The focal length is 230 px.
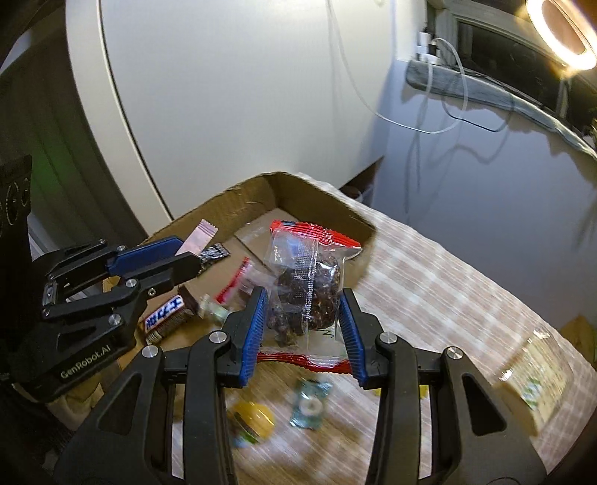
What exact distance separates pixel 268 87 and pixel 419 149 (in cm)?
49.4

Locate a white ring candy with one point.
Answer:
(309, 404)

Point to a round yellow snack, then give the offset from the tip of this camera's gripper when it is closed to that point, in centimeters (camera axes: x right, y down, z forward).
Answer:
[252, 424], offset (-3.9, 11.2, 0.4)

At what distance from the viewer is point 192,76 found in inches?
7.80

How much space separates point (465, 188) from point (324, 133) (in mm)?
444

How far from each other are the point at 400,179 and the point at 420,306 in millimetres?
582

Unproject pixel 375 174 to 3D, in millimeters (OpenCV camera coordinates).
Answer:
(260, -210, 747)

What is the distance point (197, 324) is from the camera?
0.207m

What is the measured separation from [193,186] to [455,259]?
0.357m

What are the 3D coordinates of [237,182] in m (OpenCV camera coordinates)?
(-0.095, -0.081, 0.335)

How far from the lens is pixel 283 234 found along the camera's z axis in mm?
127

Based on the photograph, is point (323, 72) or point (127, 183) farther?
point (323, 72)

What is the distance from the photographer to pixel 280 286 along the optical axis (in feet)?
0.357

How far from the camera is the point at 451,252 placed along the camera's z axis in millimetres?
666

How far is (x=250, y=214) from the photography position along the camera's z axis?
0.300 m

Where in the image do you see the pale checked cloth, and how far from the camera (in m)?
(428, 283), 0.225 m

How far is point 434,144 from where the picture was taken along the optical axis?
52.9 cm

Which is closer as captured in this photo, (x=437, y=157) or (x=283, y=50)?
(x=283, y=50)

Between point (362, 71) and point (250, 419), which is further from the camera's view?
point (362, 71)

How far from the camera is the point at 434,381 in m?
0.060
